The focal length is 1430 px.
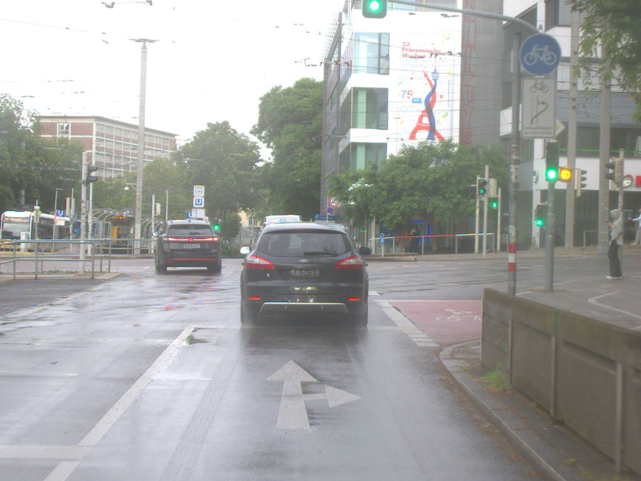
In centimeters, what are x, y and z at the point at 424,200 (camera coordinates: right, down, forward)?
(531, -203, 7336)

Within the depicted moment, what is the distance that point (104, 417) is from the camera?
10.4 meters

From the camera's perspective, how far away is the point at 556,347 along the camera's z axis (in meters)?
10.6

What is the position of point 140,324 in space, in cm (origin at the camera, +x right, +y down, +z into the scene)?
(-244, 113, 1939)

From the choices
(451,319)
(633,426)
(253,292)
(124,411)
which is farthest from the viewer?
(451,319)

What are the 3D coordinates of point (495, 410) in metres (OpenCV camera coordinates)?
(1.38, 1.33, 11.31)

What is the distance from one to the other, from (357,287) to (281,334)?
120 centimetres

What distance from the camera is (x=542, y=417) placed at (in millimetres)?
10239

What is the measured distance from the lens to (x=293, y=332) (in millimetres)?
18497

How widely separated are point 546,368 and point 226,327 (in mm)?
8612

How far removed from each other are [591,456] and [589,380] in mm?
971

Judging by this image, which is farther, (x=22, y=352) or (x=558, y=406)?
(x=22, y=352)

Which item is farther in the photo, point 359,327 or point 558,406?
point 359,327

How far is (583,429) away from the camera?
9.52 m

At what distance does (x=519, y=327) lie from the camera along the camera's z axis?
12.6 metres

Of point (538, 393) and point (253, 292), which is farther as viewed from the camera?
point (253, 292)

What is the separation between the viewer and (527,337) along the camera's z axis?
1200 cm

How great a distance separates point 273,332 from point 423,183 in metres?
54.7

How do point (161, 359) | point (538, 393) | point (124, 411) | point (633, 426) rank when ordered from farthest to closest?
1. point (161, 359)
2. point (538, 393)
3. point (124, 411)
4. point (633, 426)

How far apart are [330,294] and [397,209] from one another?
179ft

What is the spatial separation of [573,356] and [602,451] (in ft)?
4.20

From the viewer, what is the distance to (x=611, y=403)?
854cm

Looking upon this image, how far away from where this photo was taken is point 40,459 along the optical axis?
336 inches
